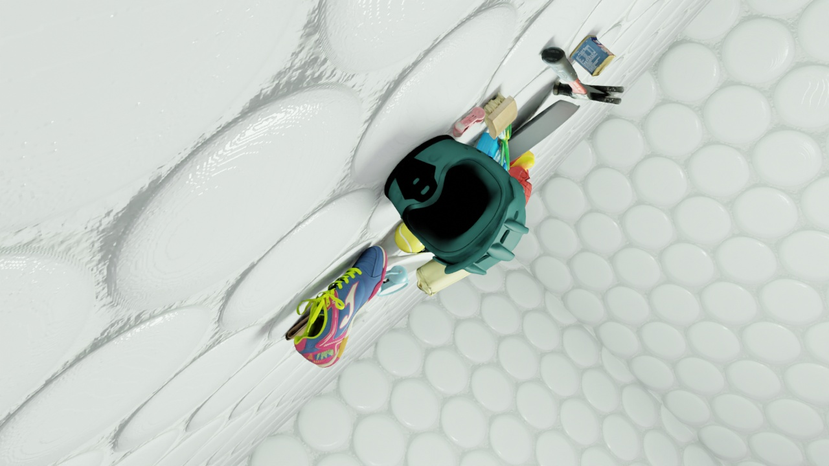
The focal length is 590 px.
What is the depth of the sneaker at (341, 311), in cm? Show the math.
Opposite edges: (377, 245), (308, 361)
True size parallel to the image plane ≈ 23.2 cm
Size in the image = √((377 − 308)² + (361 − 245)²) = 135 px
Distance from the camera = focal length × true size ÷ size in the image = 590 × 23.2 ÷ 135 = 101.4 cm
